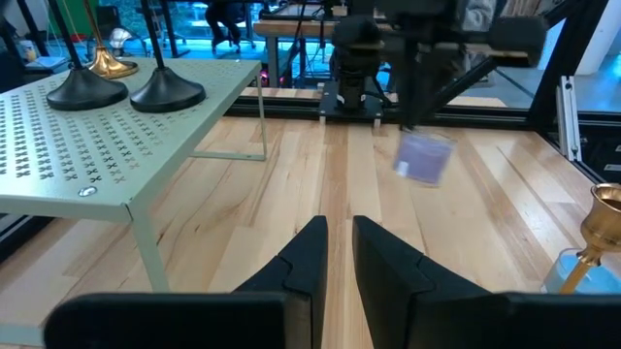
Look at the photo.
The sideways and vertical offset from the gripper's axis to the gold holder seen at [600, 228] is 15 cm to the right and 3 cm down.
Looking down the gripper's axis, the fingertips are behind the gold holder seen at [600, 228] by 5 cm.
